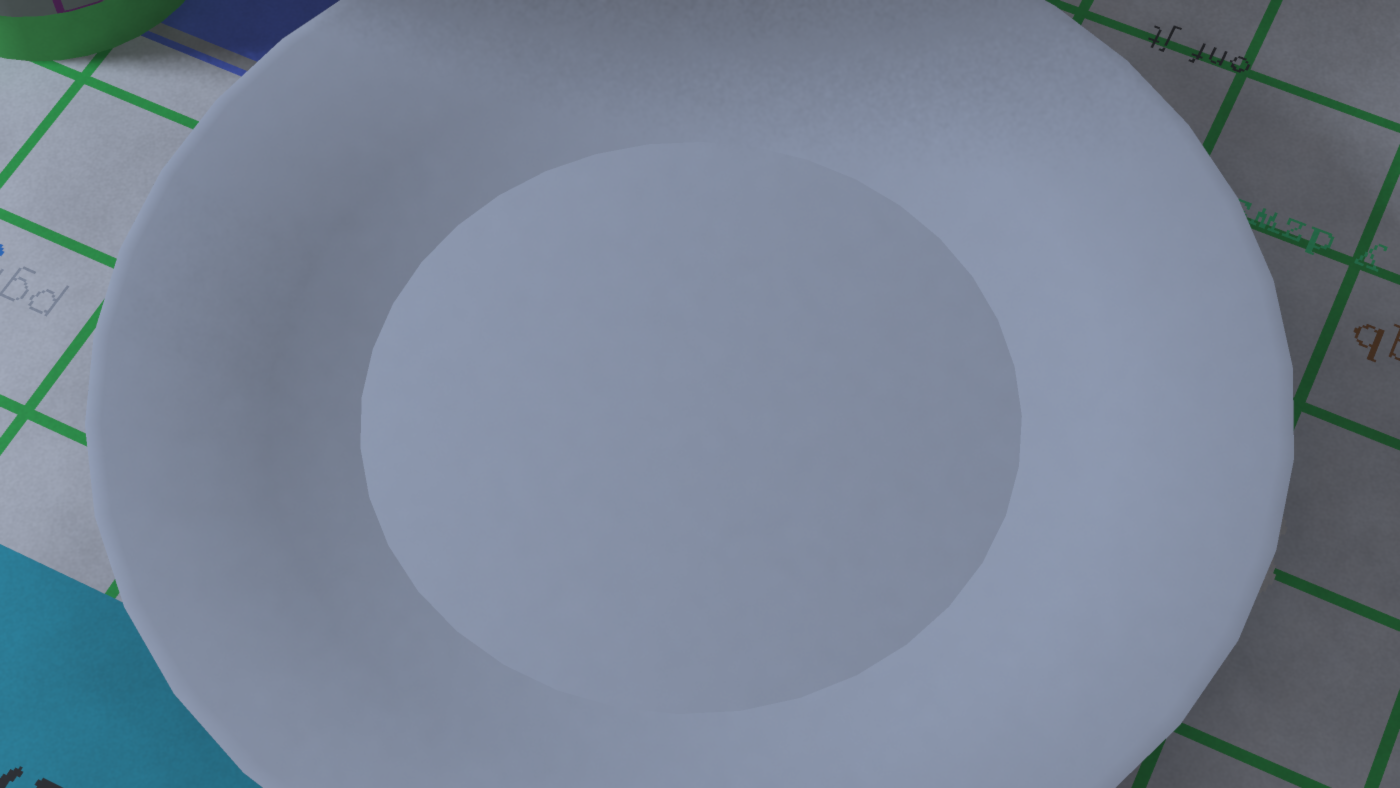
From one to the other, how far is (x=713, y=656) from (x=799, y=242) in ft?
0.311

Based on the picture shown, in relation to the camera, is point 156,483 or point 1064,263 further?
point 1064,263

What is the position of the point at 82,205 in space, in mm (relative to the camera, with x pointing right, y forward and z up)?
(-130, 477, 40)

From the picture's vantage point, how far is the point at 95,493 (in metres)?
0.414

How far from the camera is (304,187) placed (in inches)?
18.16

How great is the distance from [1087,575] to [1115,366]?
0.047 m

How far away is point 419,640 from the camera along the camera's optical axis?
1.373 ft

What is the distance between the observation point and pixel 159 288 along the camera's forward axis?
440 millimetres

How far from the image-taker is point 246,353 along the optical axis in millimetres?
443

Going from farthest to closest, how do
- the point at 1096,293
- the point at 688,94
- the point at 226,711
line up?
1. the point at 688,94
2. the point at 1096,293
3. the point at 226,711

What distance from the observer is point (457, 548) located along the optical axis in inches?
16.97

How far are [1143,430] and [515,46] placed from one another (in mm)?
155

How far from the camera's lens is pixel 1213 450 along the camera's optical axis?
42.4cm

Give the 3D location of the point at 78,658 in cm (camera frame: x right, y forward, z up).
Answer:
(-11.6, 42.4, -5.0)

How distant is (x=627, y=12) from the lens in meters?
0.484

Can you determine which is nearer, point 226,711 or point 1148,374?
point 226,711

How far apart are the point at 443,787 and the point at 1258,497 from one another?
156 mm
